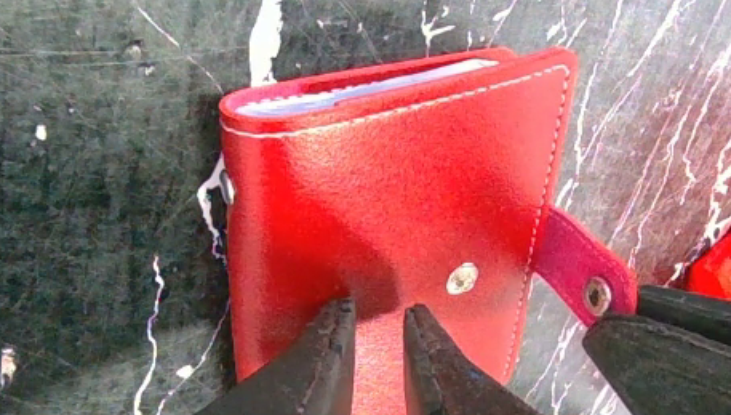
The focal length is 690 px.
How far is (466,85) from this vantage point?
0.426ft

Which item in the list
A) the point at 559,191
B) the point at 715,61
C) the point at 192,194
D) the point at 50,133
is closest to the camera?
the point at 50,133

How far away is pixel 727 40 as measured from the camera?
0.756 feet

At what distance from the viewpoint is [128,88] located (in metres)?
0.113

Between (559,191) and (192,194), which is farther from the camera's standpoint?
(559,191)

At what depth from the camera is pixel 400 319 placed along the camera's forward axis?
0.511 feet

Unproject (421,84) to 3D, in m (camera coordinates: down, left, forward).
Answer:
(-0.022, -0.010, 0.127)

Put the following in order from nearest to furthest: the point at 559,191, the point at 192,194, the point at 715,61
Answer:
the point at 192,194 < the point at 559,191 < the point at 715,61

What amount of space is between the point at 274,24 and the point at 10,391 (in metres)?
0.081

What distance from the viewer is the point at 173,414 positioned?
0.153m

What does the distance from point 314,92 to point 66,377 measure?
0.071 m

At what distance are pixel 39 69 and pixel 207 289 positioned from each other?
0.056 m

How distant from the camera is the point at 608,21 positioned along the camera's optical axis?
0.184 m

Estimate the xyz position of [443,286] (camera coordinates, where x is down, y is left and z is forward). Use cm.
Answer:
(1.8, -1.8, 15.8)

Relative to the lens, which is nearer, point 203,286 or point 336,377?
point 336,377

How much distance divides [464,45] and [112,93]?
7.8cm

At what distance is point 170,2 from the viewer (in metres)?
0.111

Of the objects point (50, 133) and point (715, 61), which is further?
point (715, 61)

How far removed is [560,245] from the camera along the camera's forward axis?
0.556 ft

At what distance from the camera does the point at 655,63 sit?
20.9 cm

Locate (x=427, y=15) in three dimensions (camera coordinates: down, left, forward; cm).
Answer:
(-4.0, -1.3, 14.4)

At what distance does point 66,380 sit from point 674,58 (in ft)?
0.630

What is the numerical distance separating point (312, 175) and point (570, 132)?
0.102 metres
